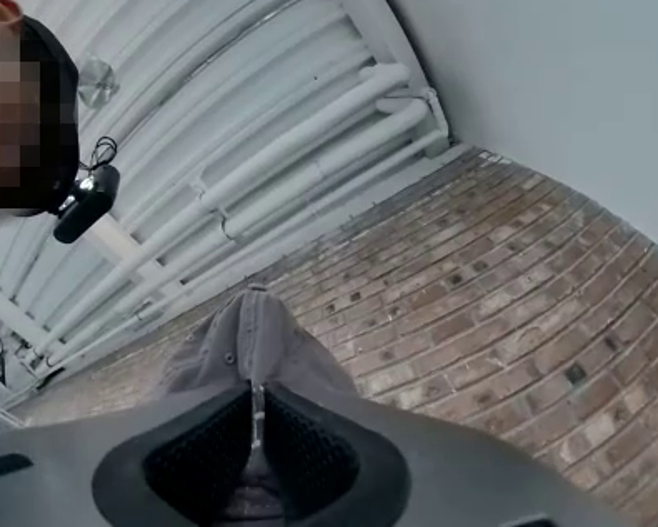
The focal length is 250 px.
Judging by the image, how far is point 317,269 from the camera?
3.384 ft

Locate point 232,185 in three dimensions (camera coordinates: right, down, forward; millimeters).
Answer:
(-379, -318, 929)

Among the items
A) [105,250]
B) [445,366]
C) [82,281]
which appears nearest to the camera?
[445,366]

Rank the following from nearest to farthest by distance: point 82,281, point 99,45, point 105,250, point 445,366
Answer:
point 445,366 < point 99,45 < point 105,250 < point 82,281

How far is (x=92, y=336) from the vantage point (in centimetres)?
123.3

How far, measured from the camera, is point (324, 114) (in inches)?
34.34

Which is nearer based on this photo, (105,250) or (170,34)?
(170,34)

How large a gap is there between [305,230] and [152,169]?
956mm

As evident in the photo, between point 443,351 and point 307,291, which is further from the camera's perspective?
point 307,291

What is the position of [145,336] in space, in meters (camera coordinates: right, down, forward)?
(-1.160, 0.498, 1.305)

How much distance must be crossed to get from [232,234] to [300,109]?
760mm

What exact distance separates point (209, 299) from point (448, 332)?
1.16 meters

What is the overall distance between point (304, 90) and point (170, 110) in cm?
71.2

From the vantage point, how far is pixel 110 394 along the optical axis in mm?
986

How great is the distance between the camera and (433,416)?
1.617ft

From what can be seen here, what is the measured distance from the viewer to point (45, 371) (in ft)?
4.34

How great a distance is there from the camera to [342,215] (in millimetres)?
1205

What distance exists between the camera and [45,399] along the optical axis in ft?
4.33

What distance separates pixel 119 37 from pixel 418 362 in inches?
72.88

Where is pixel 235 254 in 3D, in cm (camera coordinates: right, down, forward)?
(-45.1, -4.4, 116.2)

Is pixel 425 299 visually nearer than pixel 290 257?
Yes

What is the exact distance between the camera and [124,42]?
0.72 metres

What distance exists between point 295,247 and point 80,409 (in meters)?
1.78
